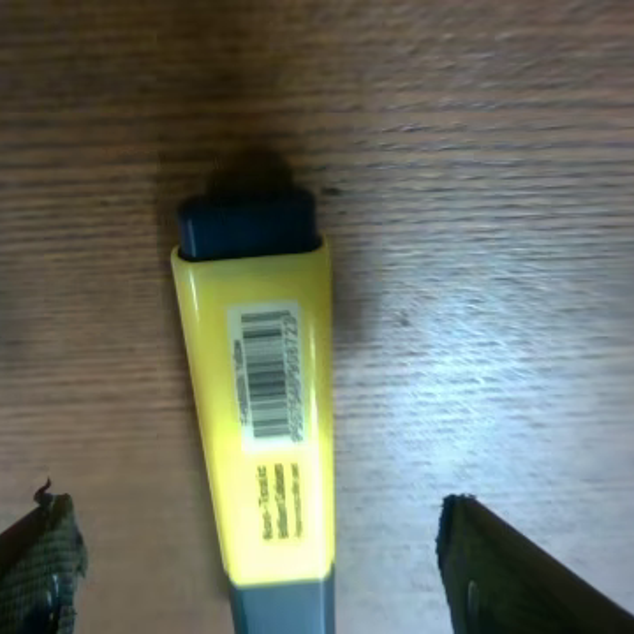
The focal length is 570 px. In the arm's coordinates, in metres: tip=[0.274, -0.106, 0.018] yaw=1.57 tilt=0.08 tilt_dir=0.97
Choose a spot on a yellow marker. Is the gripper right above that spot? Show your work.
Yellow marker: pixel (268, 439)
Going straight down, the gripper lands at: (258, 463)
Gap right in the image ~ 0.001 m
Gap up in the image ~ 0.006 m
Image right, in the arm's axes = (cos(yaw), sin(yaw)) = (cos(1.57), sin(1.57)) = (0.001, 1.000)
Image up, in the arm's axes = (-sin(yaw), cos(yaw)) = (-1.000, 0.001)
Move = gap right * image right + gap up * image up = 0.001 * (0.001, 1.000) + 0.006 * (-1.000, 0.001) = (-0.006, 0.001) m
Target = tip + move = (0.274, -0.106) + (-0.006, 0.001) = (0.268, -0.105) m
Distance to move = sqrt((-0.006)**2 + 0.001**2) = 0.006 m
Lined up (within 0.02 m)? 0.006 < 0.02, so yes
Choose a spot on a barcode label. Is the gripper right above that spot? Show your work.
Barcode label: pixel (270, 374)
Going straight down, the gripper lands at: (258, 463)
Gap right in the image ~ 0.002 m
Gap up in the image ~ 0.020 m
Image right, in the arm's axes = (cos(yaw), sin(yaw)) = (cos(1.57), sin(1.57)) = (0.001, 1.000)
Image up, in the arm's axes = (-sin(yaw), cos(yaw)) = (-1.000, 0.001)
Move = gap right * image right + gap up * image up = 0.002 * (0.001, 1.000) + 0.020 * (-1.000, 0.001) = (-0.020, 0.002) m
Target = tip + move = (0.274, -0.106) + (-0.020, 0.002) = (0.254, -0.104) m
Distance to move = sqrt((-0.020)**2 + 0.002**2) = 0.02010 m
Lined up (within 0.02 m)? 0.02010 >= 0.02, so no
